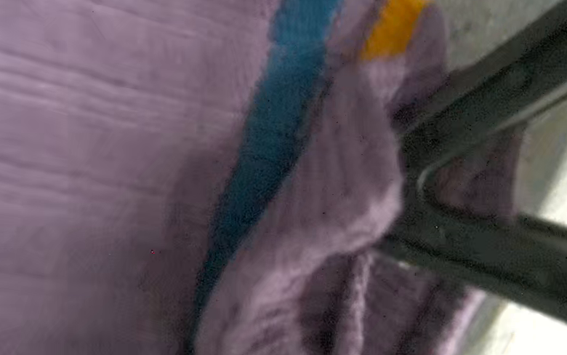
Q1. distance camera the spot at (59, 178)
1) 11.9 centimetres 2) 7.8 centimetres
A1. 2

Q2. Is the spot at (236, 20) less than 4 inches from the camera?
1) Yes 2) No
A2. 1

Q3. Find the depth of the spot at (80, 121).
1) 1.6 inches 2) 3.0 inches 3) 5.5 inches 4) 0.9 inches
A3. 2

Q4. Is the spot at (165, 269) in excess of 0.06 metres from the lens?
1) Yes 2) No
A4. 1

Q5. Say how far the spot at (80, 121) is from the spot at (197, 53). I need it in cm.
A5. 2.1 centimetres

